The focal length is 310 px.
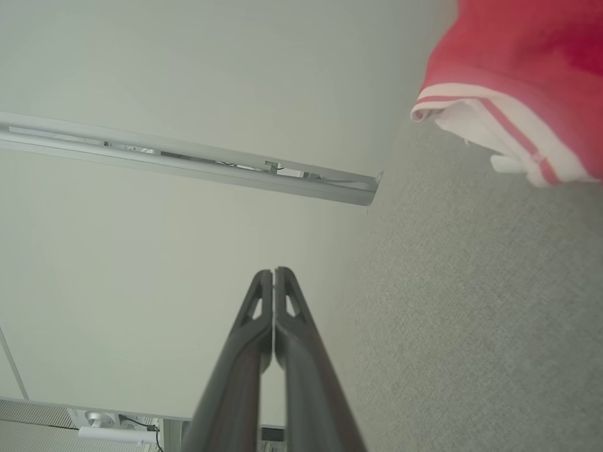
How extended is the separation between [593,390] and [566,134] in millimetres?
103

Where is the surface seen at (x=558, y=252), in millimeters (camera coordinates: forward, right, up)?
(154, 120, -13)

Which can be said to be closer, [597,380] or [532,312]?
[597,380]

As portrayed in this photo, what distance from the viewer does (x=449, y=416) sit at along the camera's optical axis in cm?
20.6

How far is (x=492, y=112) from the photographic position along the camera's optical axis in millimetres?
143

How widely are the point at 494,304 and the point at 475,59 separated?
13.3 centimetres

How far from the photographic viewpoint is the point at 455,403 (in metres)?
0.20

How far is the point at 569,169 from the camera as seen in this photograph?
0.11m

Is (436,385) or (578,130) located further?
(436,385)

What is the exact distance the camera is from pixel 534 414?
0.497 feet

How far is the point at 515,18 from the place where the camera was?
129 mm

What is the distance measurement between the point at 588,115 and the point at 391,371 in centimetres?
24.8

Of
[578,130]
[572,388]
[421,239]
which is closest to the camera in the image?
[578,130]

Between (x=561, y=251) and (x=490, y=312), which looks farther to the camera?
(x=490, y=312)

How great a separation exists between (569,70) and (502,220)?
0.311 feet

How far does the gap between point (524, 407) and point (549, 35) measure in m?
0.16

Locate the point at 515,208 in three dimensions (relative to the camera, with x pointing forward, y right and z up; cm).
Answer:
(18.3, 11.9, 1.0)

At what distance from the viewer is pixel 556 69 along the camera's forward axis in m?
0.12

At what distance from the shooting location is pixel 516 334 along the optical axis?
0.17 metres

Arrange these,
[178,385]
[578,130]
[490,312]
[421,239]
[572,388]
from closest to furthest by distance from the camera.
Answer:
[578,130] < [572,388] < [490,312] < [421,239] < [178,385]

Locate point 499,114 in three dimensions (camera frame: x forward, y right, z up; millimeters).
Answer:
(139, 85, 48)

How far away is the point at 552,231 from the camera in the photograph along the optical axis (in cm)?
15.9
